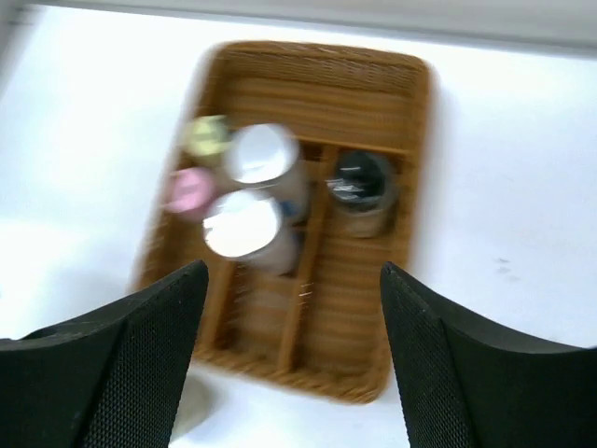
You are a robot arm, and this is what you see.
Depth to pixel (x=200, y=412), please. I need it in centimeters. Round it.
Answer:
Depth: 40 cm.
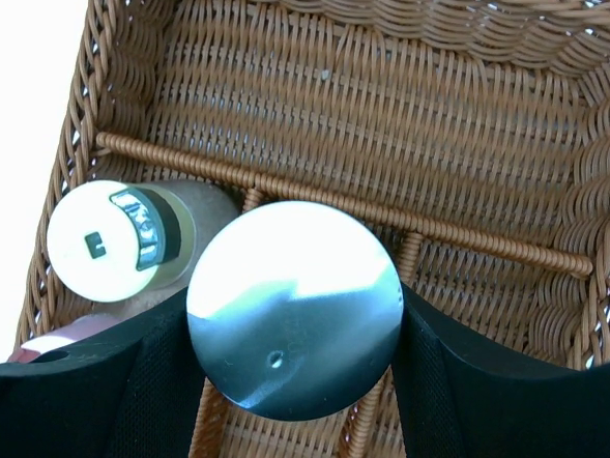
Depth to pixel (x=133, y=40), please. I need it in centimeters. Round it.
Answer:
Depth: 23 cm.
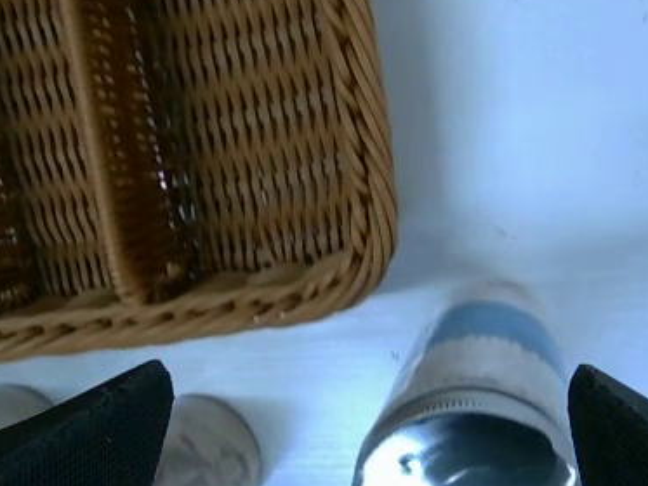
Depth to pixel (x=539, y=177), please. I need it in centimeters. Round it.
Answer:
Depth: 28 cm.
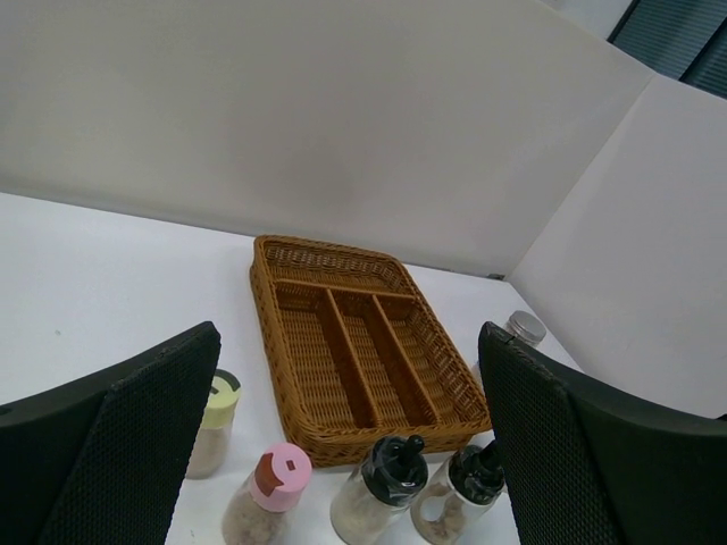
Depth to pixel (x=335, y=279), please. I need it in centimeters. Round it.
Answer:
Depth: 82 cm.
